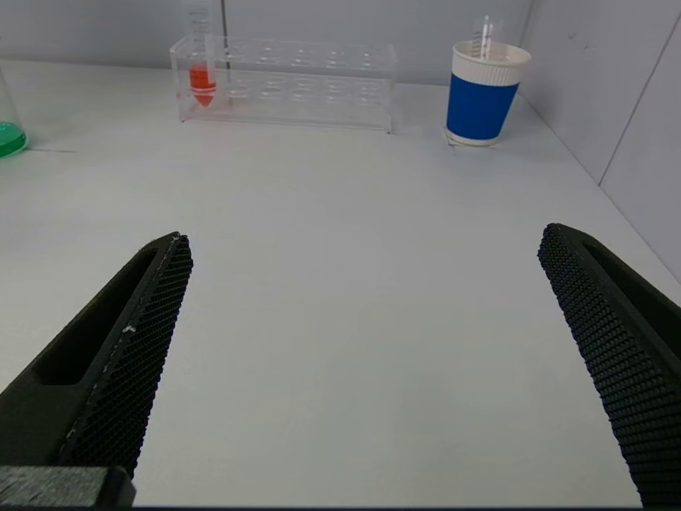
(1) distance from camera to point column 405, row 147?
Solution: 49.5 centimeters.
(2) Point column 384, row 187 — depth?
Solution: 42.4 centimeters.
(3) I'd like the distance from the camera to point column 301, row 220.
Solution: 37.6 centimeters.
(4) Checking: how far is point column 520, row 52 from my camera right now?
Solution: 47.6 centimeters.
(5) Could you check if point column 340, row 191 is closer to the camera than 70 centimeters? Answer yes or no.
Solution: Yes.
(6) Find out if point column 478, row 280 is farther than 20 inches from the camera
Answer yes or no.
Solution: No.
